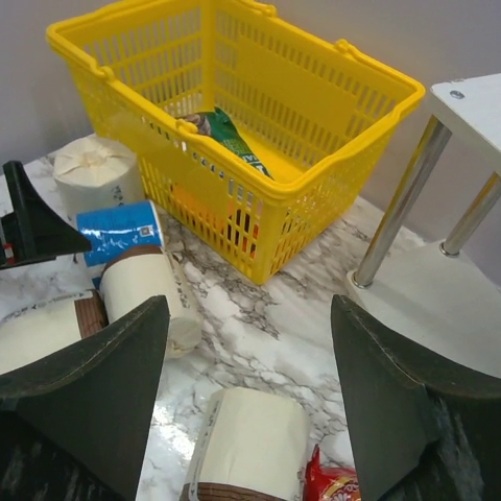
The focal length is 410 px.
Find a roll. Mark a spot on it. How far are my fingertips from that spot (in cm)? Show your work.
Where the fingertips would meet: at (248, 307), depth ≈ 14.9 cm
Roll: at (248, 456), depth ≈ 37.7 cm
Ahead = object depth - fingertip depth = 37.7 - 14.9 = 22.8 cm
Right of the fingertips ≈ -0.9 cm
Down from the fingertips ≈ 16.9 cm
Total distance = √(ahead² + right² + down²) = √(22.8² + (-0.9)² + 16.9²) = 28.4 cm
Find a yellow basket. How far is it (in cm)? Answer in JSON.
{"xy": [316, 109], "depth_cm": 68.9}
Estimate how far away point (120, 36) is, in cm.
63.3
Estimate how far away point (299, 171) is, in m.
0.778
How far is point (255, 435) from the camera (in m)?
0.389
